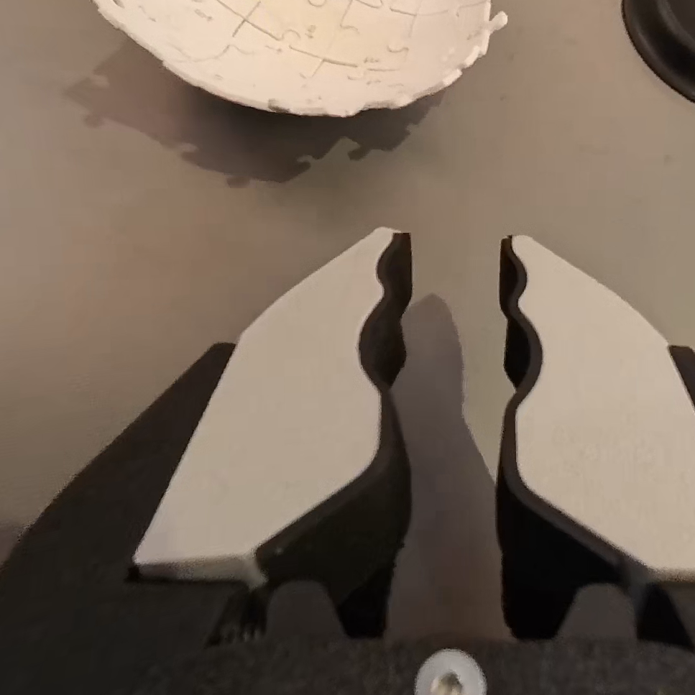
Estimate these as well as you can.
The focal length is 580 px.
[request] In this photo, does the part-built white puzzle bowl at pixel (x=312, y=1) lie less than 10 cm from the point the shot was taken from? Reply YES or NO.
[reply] NO
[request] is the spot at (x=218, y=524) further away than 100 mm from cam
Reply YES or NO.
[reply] NO
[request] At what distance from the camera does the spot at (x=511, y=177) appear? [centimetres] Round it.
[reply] 18 cm
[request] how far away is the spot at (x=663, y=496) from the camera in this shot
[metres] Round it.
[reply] 0.07 m
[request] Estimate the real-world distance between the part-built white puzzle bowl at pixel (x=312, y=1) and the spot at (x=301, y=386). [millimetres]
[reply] 160 mm
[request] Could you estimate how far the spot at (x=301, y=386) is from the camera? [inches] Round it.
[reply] 3 in
